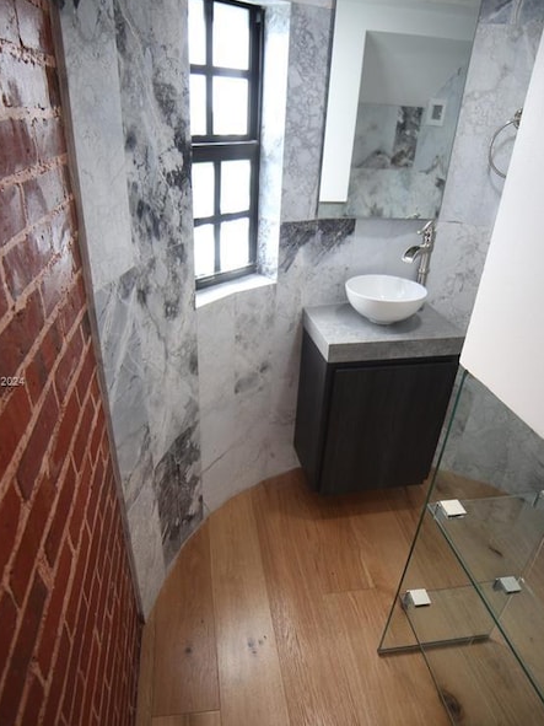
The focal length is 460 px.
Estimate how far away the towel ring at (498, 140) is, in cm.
187.6
